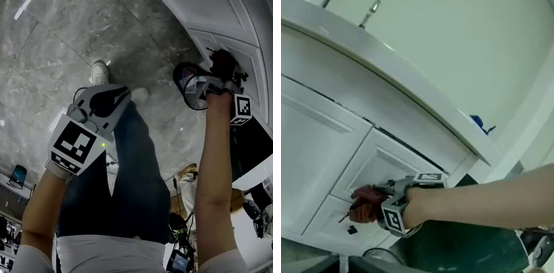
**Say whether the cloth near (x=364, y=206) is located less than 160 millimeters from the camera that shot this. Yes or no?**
No.

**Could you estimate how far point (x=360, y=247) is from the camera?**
496 millimeters.

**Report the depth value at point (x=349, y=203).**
407 millimeters.

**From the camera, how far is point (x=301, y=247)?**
456 millimeters.

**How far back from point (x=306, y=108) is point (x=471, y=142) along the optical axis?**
154 millimeters.

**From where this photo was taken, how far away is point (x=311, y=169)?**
329 millimeters.

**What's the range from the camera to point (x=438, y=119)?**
429 millimeters.

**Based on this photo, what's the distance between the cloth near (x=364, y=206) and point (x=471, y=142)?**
313 millimeters.

